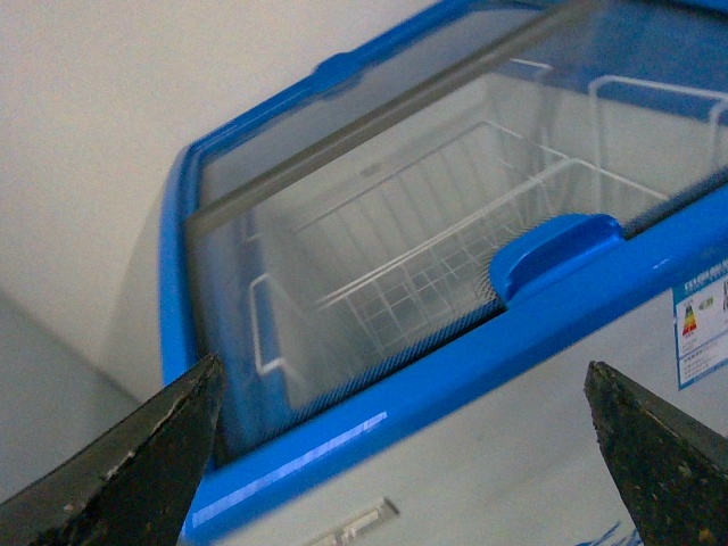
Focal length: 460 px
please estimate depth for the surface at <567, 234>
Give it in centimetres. 25.7 cm
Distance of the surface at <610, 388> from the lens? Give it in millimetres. 90 mm
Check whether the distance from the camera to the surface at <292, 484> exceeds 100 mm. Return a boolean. true
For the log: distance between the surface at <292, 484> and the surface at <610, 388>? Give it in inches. 7.6 in
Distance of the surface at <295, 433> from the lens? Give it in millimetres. 250 mm
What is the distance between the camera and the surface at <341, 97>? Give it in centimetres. 59.2 cm
